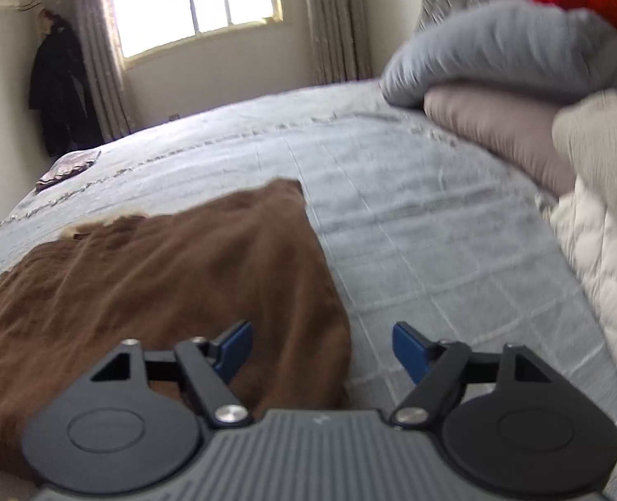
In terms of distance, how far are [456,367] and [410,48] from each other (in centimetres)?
84.7

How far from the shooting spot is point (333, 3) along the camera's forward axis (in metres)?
1.675

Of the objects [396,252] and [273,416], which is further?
[396,252]

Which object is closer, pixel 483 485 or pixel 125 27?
pixel 483 485

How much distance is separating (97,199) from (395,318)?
0.731 meters

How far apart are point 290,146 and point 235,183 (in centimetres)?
18.3

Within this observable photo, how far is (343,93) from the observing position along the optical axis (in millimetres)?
1126

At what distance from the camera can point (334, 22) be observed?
1.769 meters

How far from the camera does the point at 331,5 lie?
5.514ft

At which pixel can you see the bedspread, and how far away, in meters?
(420, 243), 0.327 meters

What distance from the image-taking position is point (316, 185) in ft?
1.559

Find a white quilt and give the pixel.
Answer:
(606,243)

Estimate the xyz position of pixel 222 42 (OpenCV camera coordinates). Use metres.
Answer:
(-0.656, -1.550, 1.840)

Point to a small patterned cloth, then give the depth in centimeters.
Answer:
(69, 168), 93.9 centimeters

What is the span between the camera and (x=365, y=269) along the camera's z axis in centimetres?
30.8

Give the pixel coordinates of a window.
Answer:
[197, 16]

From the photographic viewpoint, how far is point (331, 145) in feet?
2.042

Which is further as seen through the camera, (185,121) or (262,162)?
(185,121)

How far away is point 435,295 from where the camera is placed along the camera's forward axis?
0.264 metres

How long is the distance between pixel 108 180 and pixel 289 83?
179.1 centimetres

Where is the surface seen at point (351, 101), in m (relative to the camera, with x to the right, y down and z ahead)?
(0.144, -0.522, 0.975)

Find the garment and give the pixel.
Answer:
[172, 268]
